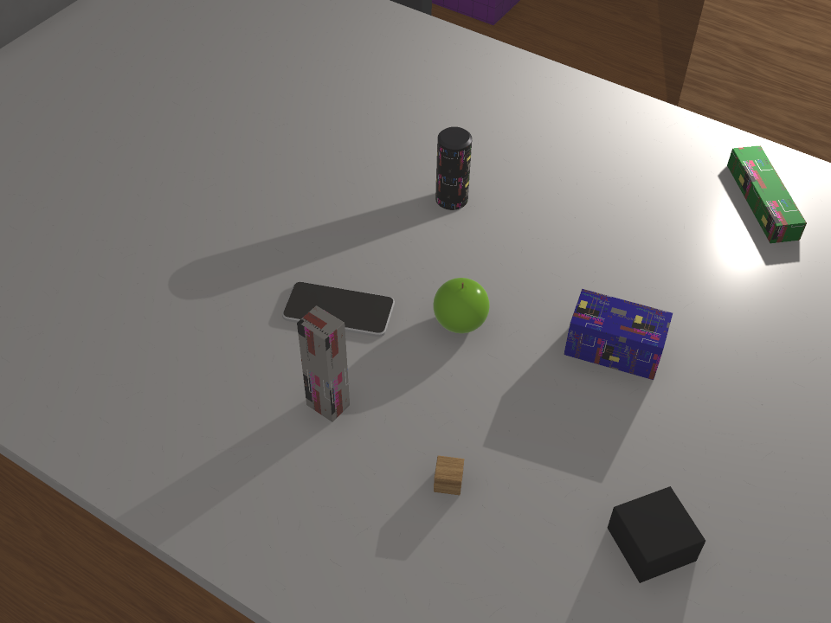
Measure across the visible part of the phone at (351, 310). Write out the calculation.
True size ≈ 15.4 cm
Opposite edges: (288, 300), (389, 317)
Size in the image = √((389 − 288)² + (317 − 300)²) = 102 px
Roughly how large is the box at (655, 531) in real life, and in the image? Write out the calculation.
True size ≈ 9.2 cm
Opposite edges: (636, 499), (676, 568)
Size in the image = √((676 − 636)² + (568 − 499)²) = 80 px
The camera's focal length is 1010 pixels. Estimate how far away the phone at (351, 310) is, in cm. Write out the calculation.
Distance from the camera = focal length × true size / size in the image = 1010 × 15.4 / 102 = 152.5 cm
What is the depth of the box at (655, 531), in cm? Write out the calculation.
Distance from the camera = focal length × true size / size in the image = 1010 × 9.2 / 80 = 116.2 cm
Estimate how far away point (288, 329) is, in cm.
146.1
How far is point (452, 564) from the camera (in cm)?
122.0
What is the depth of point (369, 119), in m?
1.78
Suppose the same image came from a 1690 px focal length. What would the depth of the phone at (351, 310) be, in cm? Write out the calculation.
Distance from the camera = focal length × true size / size in the image = 1690 × 15.4 / 102 = 255.2 cm
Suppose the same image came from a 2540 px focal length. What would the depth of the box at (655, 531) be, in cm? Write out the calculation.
Distance from the camera = focal length × true size / size in the image = 2540 × 9.2 / 80 = 292.1 cm
